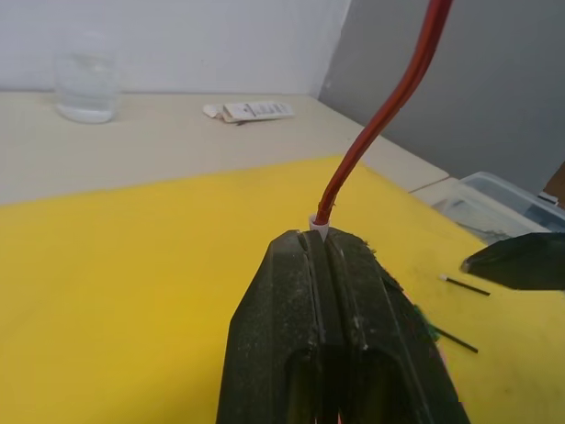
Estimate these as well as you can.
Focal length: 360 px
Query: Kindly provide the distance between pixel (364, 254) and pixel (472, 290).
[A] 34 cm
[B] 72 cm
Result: A
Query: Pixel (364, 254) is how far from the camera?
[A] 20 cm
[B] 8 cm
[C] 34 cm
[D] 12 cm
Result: B
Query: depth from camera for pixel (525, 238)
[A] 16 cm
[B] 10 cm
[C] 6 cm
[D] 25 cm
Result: A
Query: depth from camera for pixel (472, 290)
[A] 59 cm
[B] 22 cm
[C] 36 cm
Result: C
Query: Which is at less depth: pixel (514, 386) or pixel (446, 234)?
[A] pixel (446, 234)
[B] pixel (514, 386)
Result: B
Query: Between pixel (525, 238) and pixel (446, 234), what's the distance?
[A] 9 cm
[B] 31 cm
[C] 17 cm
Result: B
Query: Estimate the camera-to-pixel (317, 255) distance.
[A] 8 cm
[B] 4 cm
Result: A
